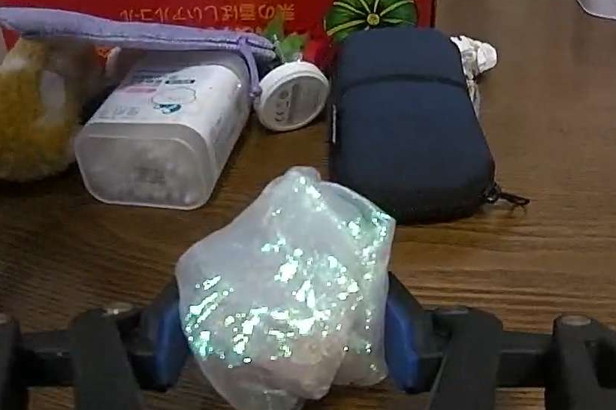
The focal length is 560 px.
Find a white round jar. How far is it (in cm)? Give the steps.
Position in the image: (291, 97)
Edge pixels: (259, 120), (322, 73)
Apparent span = sqrt((322 - 259)^2 + (120 - 73)^2) = 79 px
True span ≈ 4.0 cm
Depth = focal length * true span / apparent span = 560 * 4.0 / 79 = 28.4 cm
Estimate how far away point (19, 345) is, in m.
0.083
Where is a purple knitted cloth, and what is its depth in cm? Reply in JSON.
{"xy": [128, 37], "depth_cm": 26.1}
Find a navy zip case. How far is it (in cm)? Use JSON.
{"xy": [405, 121], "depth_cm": 24.2}
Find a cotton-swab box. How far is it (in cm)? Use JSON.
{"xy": [165, 128], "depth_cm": 23.1}
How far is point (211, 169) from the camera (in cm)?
23.9
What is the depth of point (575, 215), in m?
0.224
